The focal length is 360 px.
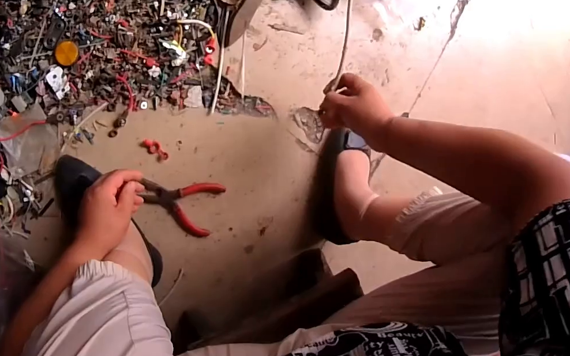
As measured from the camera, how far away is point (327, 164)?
0.635m

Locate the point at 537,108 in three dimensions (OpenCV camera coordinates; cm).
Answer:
(81.6, -18.1, 92.1)

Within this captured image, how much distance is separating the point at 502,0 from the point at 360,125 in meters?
0.723

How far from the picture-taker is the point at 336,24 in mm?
592

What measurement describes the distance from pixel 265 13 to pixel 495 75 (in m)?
0.648

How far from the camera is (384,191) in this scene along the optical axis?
71.3 centimetres

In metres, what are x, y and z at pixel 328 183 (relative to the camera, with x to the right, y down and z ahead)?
(0.078, 0.012, 0.645)

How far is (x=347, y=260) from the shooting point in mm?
723

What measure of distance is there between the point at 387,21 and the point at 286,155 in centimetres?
32.6

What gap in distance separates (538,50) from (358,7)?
0.733 m

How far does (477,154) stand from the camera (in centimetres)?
31.4

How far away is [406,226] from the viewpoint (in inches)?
18.40

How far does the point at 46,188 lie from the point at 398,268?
0.719 m

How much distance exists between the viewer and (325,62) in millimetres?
604

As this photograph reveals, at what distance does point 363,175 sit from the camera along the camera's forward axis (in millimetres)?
594

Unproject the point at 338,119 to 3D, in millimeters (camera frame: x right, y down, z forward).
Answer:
(75, -80, 482)

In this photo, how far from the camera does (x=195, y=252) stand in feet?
1.952

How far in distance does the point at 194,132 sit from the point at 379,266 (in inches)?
19.07
